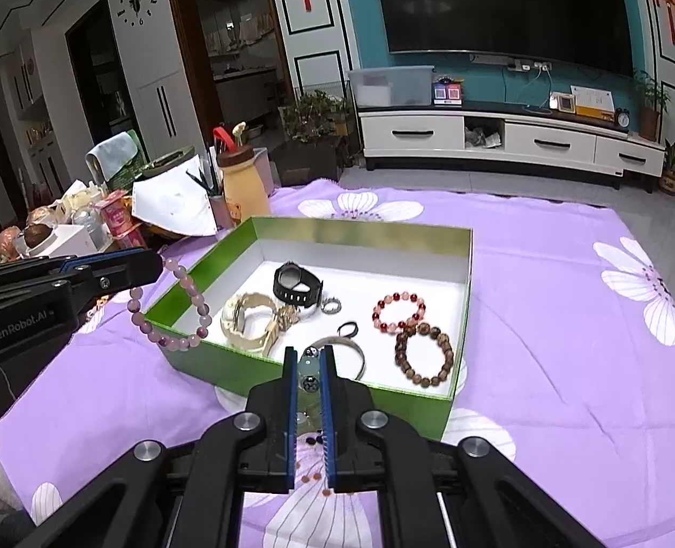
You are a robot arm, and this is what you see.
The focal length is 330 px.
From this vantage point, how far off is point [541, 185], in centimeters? 158 centimeters
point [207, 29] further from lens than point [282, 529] yes
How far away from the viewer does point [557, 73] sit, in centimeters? 143 centimeters
